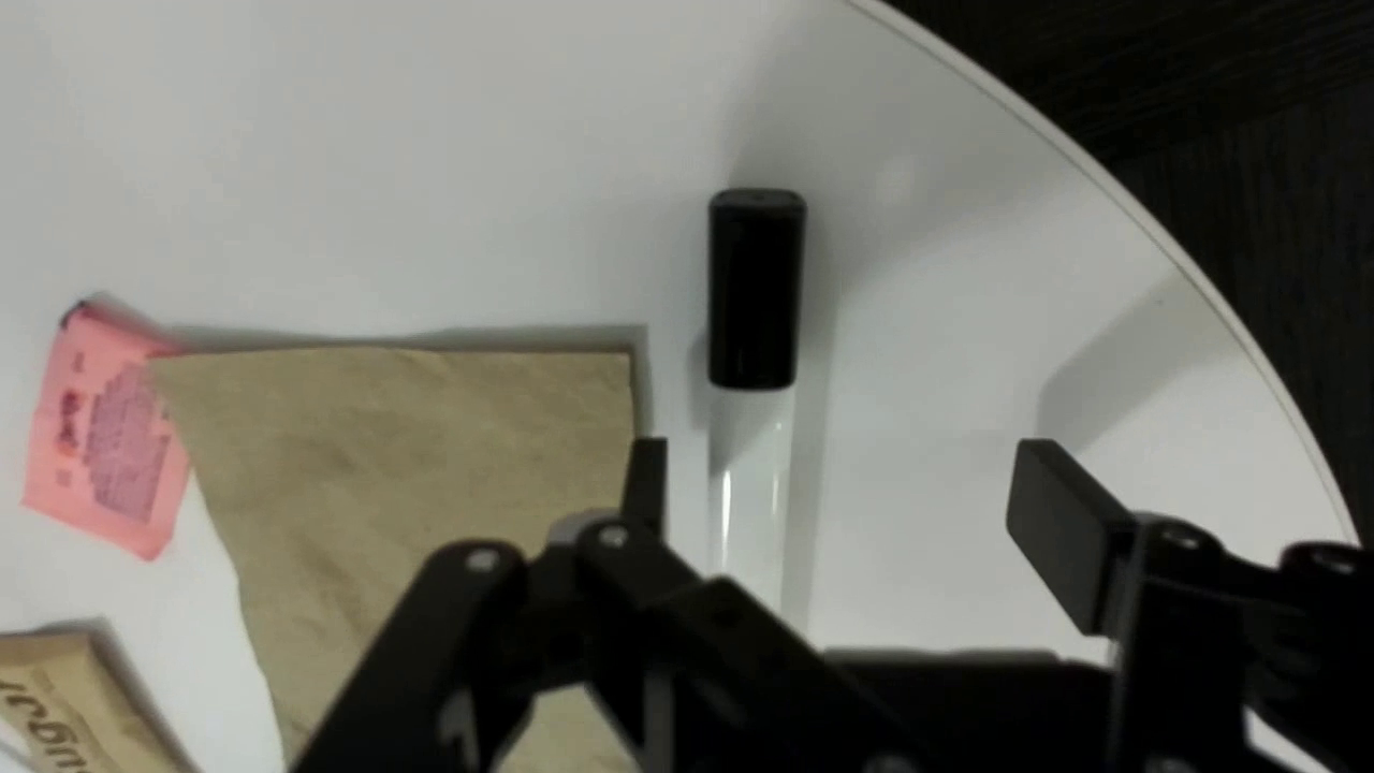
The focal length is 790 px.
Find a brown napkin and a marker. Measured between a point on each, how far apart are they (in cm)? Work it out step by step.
Brown napkin: at (379, 452), depth ~ 17.9 cm
Marker: at (756, 213), depth ~ 13.7 cm
Difference across the image ~ 9.4 cm
Depth difference = 17.9 - 13.7 = 4.2 cm
Distance = sqrt(difference across the image**2 + depth difference**2) = sqrt(9.4**2 + 4.2**2) = 10.3 cm
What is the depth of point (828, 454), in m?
0.17
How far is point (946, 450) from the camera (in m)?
0.17
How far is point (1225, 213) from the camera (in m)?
0.80
